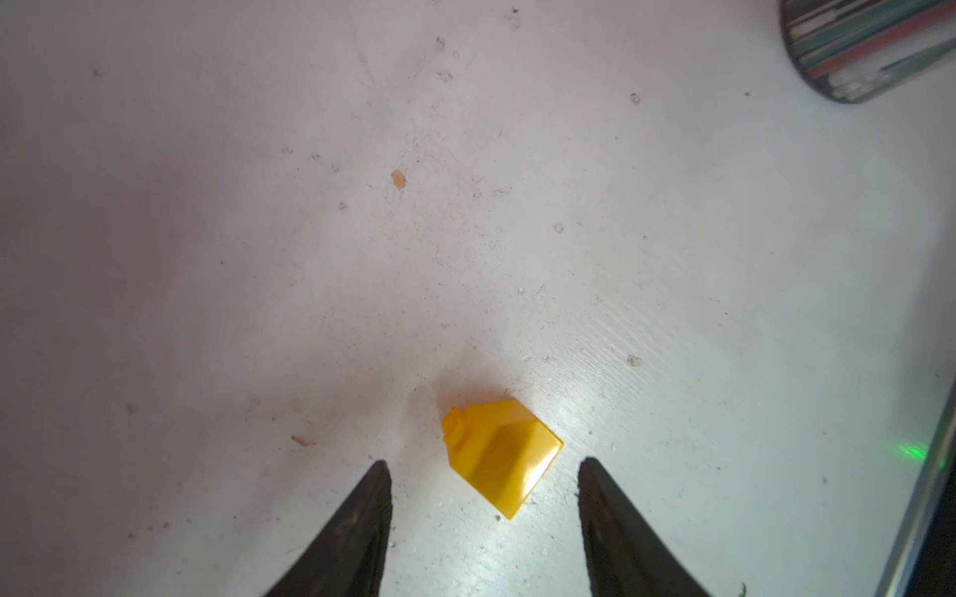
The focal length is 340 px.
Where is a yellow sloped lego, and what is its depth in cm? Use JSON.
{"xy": [503, 454], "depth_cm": 11.5}
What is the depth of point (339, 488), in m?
0.133
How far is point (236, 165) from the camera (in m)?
0.134
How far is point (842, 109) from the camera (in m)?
0.193
